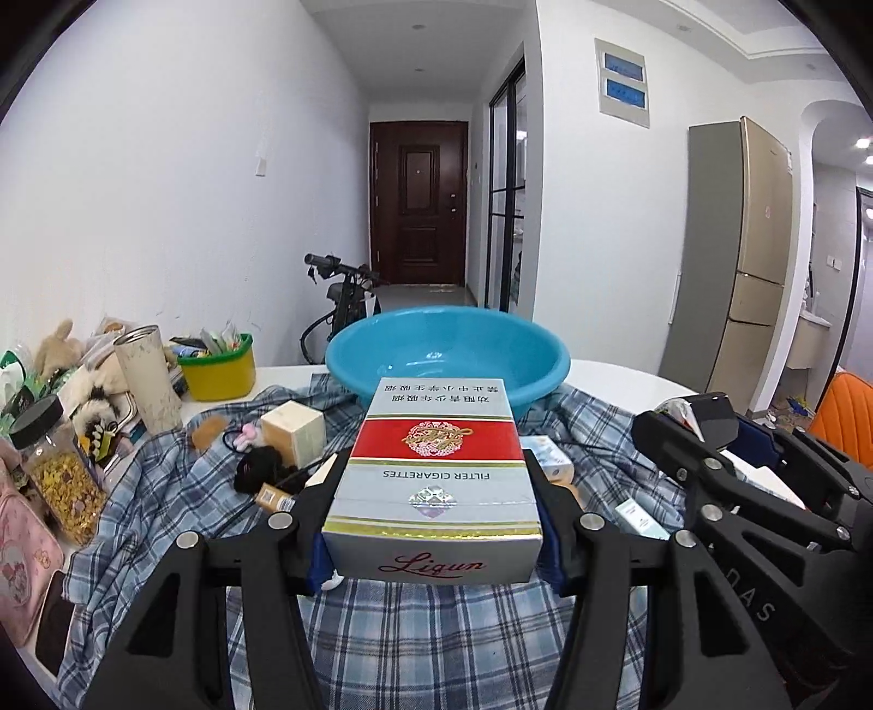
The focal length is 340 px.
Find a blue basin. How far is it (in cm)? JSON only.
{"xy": [448, 350], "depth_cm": 60.8}
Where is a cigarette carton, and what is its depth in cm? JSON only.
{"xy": [437, 481], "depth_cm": 8.8}
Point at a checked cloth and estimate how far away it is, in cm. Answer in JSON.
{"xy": [415, 634], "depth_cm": 19.8}
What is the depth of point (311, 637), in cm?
18.4
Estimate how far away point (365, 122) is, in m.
2.986
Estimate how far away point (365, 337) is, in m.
0.532
